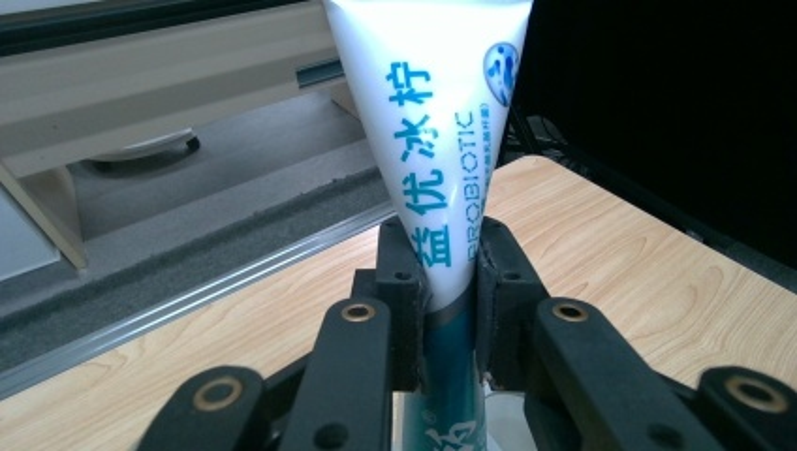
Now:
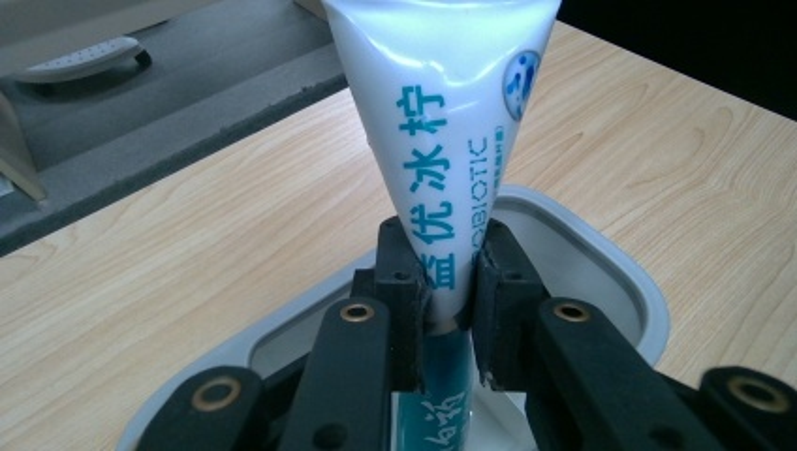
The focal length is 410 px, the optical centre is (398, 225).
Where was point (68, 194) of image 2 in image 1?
[107, 265]
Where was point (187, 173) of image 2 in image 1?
[241, 295]
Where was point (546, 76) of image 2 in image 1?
[556, 223]
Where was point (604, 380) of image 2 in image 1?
on the gripper
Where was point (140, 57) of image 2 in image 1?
[190, 142]
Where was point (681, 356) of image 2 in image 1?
out of view
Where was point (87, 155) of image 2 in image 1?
[130, 228]
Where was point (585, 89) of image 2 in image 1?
[591, 239]
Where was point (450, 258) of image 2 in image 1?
moved
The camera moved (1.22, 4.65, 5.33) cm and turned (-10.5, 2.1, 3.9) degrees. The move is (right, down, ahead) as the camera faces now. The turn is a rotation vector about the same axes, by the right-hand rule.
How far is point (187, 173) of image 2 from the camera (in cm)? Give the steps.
Match in image 1: (241, 295)
Lens distortion: small
With the camera's turn undone = (241, 295) rotated by (10.5, -2.1, -3.9) degrees = (229, 231)
Parallax in y = 231 - 173 = 58 px
Pixels from centre = 231 - 225 = 6 px
Depth = (focal length * move down - pixels from centre * move ahead) / parallax = (410 * 4.65 - 6 * 5.33) / 58 = (1906.5 - 31.98) / 58 = 1874.52 / 58 = 32.3 cm
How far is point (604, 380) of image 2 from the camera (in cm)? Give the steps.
Match in image 1: it moves with the camera, so can't triangulate
Depth ~ 5.5 cm
